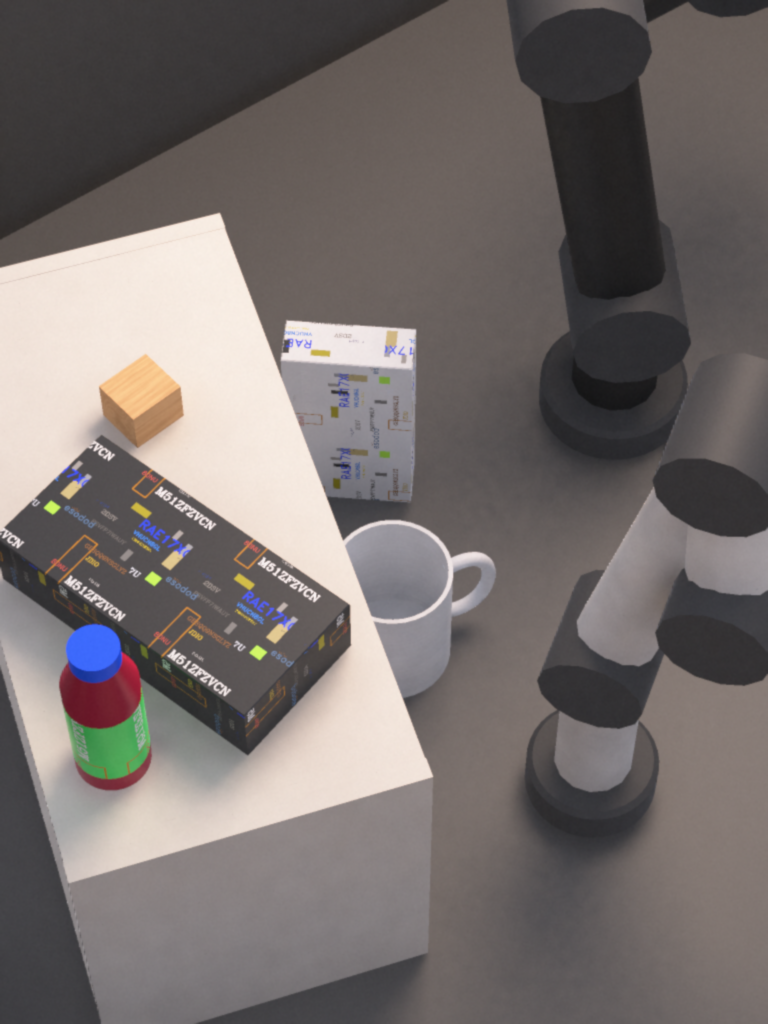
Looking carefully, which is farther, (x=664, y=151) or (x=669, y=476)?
(x=664, y=151)

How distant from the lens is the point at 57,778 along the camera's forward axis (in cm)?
154.8

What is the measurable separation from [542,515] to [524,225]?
0.280m

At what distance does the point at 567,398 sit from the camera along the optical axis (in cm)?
196.8

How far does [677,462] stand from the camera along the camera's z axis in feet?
4.660

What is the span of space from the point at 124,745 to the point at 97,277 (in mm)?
388

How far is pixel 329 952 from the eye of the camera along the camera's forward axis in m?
1.706

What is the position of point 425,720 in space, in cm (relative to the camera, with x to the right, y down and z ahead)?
(2.9, 14.8, 185.6)

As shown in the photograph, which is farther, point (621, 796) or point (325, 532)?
point (621, 796)

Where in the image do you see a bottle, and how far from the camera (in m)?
(104,710), 1.467 m

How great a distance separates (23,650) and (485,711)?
1.304 ft

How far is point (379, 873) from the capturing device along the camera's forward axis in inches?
64.27

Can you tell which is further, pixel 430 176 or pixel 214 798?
pixel 430 176

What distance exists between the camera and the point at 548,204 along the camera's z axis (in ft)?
6.950

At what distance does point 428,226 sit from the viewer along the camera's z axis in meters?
2.106

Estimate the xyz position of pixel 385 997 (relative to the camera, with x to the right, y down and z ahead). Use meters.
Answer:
(0.001, 0.323, 1.740)

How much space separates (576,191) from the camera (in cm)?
175.8

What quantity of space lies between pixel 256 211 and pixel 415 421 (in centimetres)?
24.4
